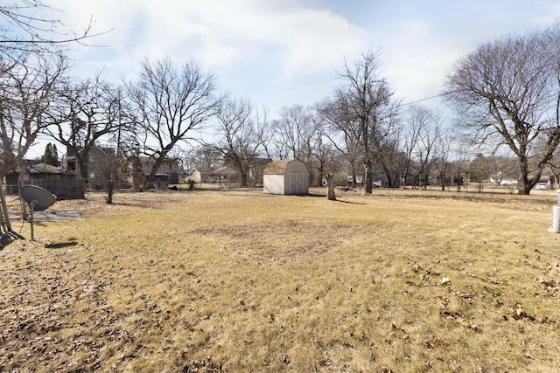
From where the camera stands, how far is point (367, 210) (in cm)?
1258

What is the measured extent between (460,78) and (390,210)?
15.7m

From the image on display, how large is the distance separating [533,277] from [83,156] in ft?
123

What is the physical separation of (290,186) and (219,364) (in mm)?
20847

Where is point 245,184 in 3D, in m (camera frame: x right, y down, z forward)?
(-5.13, -0.26, 40.16)

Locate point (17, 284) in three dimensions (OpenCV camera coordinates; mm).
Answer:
(-4303, 1609, 4445)

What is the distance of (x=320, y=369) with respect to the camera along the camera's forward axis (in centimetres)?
257

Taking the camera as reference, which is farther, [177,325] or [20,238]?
[20,238]

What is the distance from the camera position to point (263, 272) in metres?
4.93

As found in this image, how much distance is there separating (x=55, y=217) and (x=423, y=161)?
1726 inches

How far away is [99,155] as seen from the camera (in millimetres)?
34469

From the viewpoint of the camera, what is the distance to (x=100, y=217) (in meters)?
11.2

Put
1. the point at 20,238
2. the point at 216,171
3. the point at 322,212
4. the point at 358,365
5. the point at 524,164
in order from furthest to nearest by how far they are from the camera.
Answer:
the point at 216,171 > the point at 524,164 > the point at 322,212 > the point at 20,238 > the point at 358,365

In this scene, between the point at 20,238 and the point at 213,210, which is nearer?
the point at 20,238

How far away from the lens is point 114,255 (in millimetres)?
5930

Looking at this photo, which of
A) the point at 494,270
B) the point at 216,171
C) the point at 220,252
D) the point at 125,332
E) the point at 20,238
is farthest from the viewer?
the point at 216,171

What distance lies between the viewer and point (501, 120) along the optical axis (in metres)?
20.4

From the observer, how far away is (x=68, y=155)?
1540 inches

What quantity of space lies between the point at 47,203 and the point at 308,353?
30.5 feet

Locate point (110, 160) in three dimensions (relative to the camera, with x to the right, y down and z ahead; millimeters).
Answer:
(-15672, -2430, 25062)

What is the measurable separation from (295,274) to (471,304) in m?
2.56

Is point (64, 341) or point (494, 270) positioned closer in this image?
point (64, 341)

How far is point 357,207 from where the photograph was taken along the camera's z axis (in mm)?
14141
